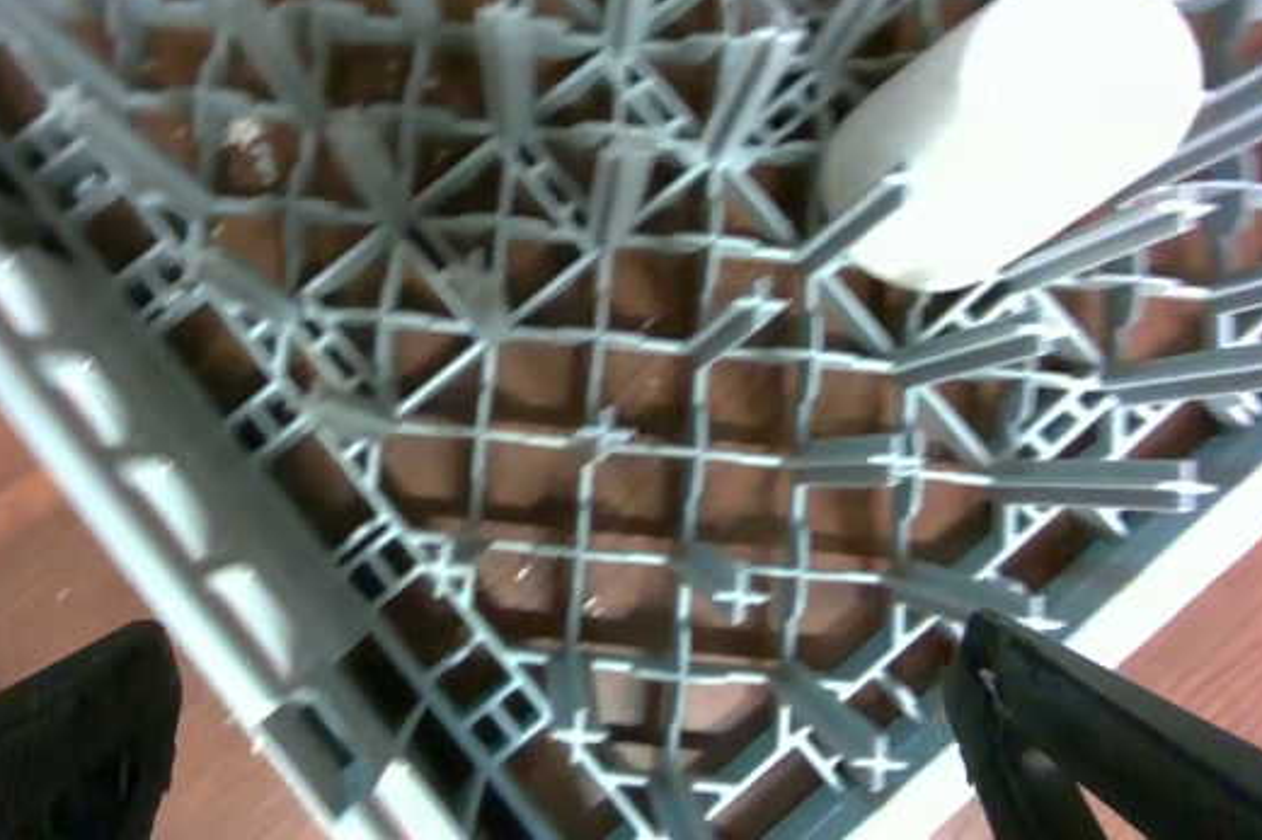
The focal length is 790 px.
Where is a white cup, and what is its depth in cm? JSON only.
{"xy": [1018, 124], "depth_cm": 19.2}
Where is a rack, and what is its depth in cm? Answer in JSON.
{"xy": [582, 429], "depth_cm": 28.3}
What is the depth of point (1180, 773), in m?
0.063
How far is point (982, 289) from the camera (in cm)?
27.9
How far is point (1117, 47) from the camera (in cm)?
18.8
